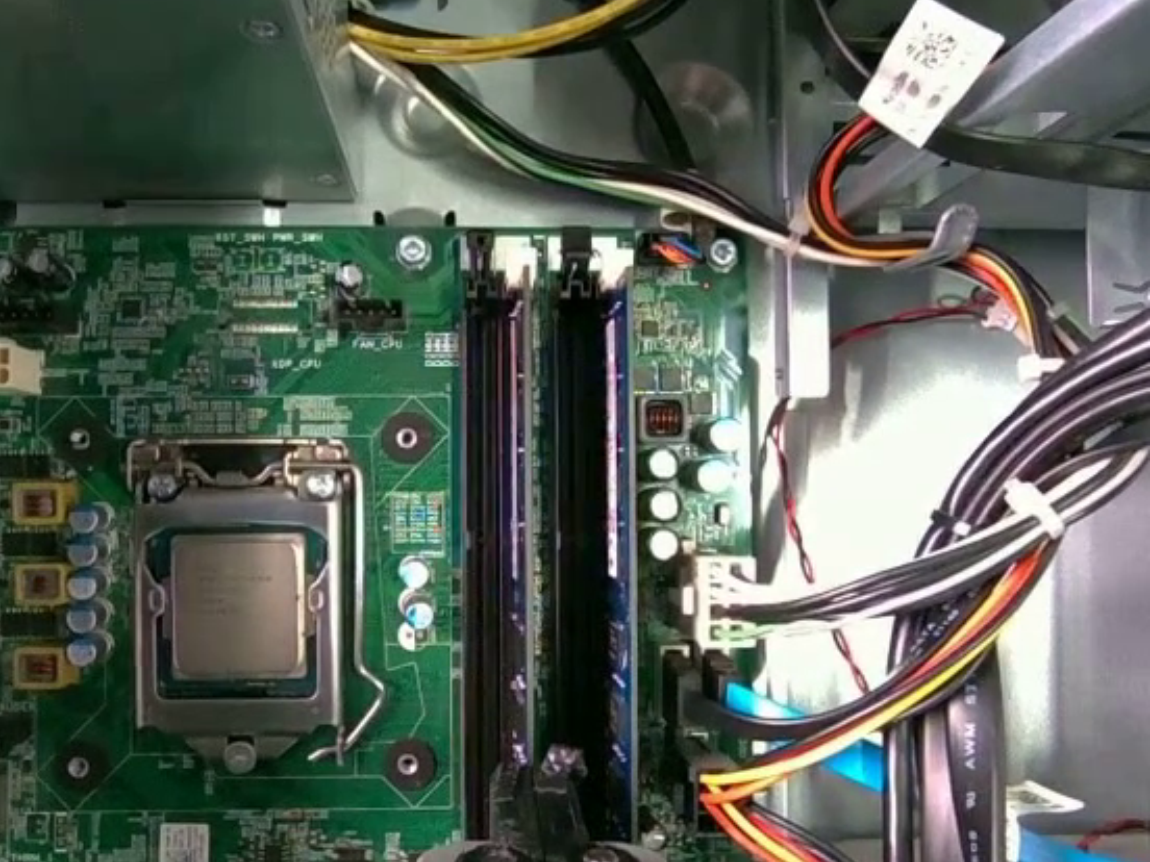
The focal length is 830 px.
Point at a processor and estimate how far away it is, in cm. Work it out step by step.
Pixel: (238, 615)
Endpoints: (236, 534), (236, 679)
Apparent span = 679 − 534 = 145 px
Real span ≈ 3.3 cm
Depth = focal length × real span ÷ apparent span = 830 × 3.3 ÷ 145 = 18.9 cm
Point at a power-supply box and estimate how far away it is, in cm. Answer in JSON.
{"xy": [69, 82], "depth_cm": 14.2}
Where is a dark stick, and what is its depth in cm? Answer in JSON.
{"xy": [519, 531], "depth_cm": 18.6}
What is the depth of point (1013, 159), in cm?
13.2
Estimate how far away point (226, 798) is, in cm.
18.9
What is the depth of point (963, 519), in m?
0.15
